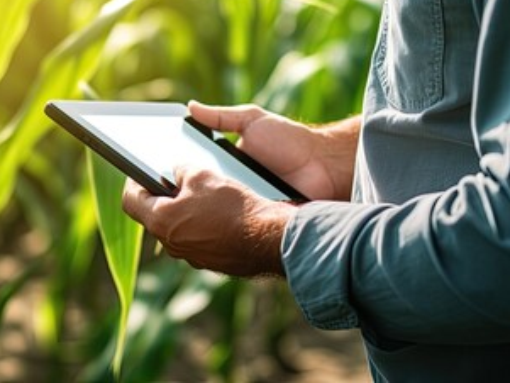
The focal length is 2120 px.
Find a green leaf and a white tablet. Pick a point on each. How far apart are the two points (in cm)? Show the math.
Green leaf: pixel (116, 239), depth ≈ 208.3 cm
White tablet: pixel (161, 144), depth ≈ 186.7 cm
Offset in the image plane ≈ 9.7 cm
Depth offset = 208.3 - 186.7 = 21.6 cm
Straight-line distance = sqrt(offset in the image plane^2 + depth offset^2) = sqrt(9.7^2 + 21.6^2) = 23.7 cm
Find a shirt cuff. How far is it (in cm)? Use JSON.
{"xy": [324, 260], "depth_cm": 160.4}
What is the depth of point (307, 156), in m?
1.982
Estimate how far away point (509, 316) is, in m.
1.543
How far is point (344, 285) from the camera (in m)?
1.598
